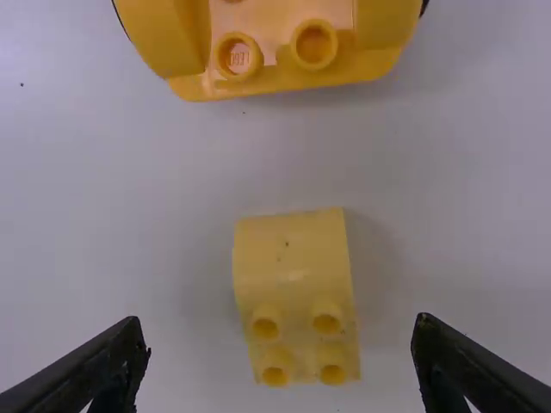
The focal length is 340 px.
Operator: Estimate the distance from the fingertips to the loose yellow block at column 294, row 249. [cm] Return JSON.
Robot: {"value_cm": 3}
